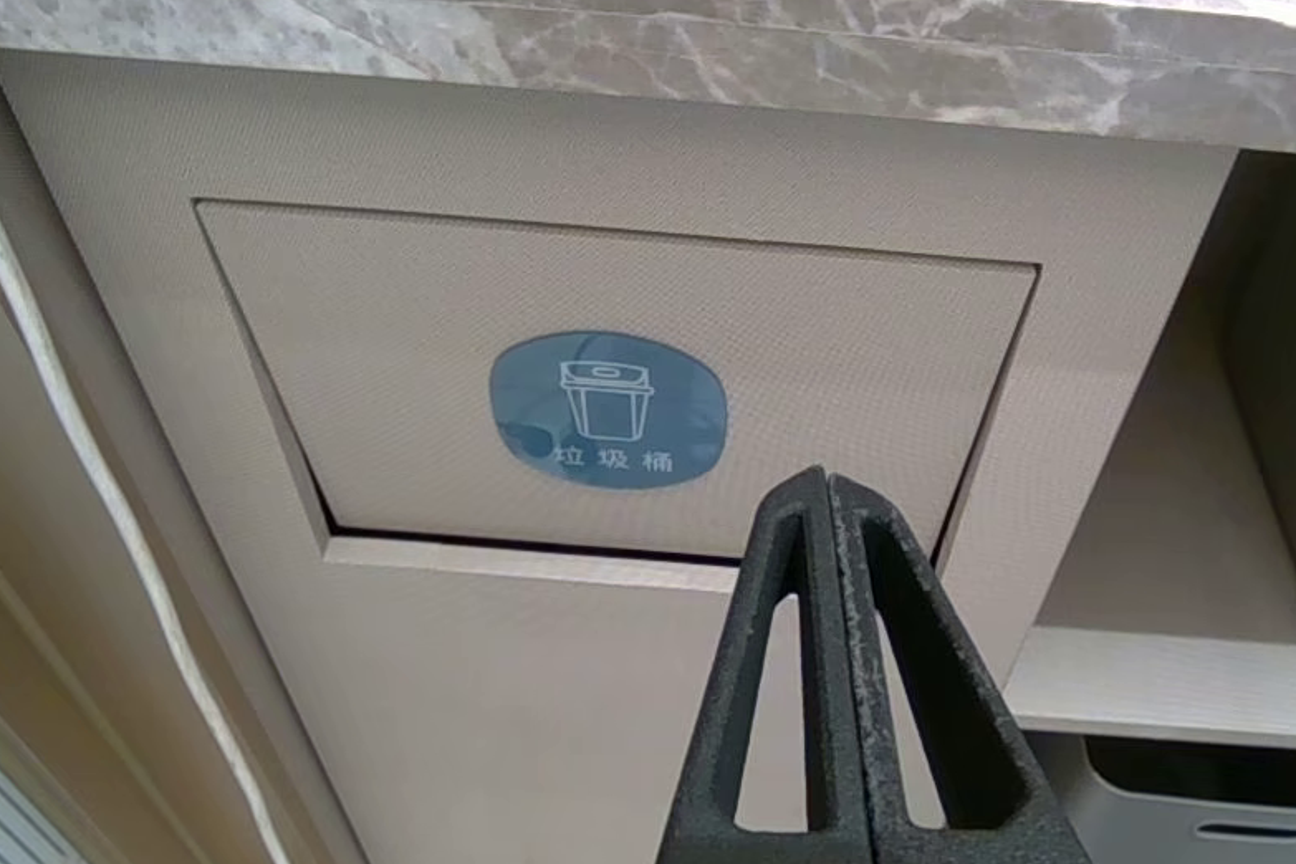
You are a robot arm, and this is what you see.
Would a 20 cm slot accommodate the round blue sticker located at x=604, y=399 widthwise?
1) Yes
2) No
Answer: 1)
